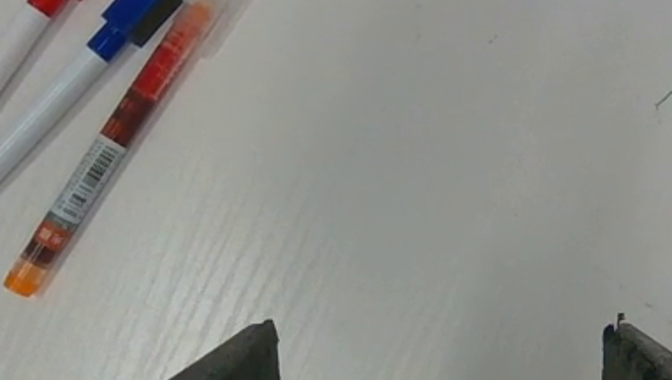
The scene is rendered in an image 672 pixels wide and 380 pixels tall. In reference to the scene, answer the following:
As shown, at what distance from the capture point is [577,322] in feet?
0.763

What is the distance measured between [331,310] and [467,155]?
6.7cm

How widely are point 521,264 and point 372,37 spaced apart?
91 millimetres

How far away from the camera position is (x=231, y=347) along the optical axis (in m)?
0.130

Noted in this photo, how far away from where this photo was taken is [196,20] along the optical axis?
0.875 ft

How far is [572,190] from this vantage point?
0.241 m

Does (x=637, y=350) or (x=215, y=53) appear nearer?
(x=637, y=350)

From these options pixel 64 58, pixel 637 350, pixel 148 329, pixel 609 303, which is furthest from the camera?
pixel 64 58

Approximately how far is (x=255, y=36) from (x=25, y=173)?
3.53 inches

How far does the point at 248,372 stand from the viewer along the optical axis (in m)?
0.125

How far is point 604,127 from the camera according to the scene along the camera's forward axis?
243mm

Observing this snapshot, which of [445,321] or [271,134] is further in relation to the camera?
[271,134]

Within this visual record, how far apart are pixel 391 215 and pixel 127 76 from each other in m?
0.102

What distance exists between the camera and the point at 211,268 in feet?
0.839

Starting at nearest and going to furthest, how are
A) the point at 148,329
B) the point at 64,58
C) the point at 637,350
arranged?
the point at 637,350
the point at 148,329
the point at 64,58

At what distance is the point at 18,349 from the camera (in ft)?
0.857

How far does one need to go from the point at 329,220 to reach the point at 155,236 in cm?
5.8

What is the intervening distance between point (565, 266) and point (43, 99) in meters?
0.179

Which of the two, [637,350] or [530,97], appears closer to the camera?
[637,350]

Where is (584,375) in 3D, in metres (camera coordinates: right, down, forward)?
(0.079, 0.059, 0.229)

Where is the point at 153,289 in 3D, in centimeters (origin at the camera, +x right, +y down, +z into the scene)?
(-5.8, 3.3, 25.8)

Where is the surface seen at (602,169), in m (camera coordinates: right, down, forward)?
(0.087, -0.007, 0.241)

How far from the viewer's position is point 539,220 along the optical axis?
24.1 cm
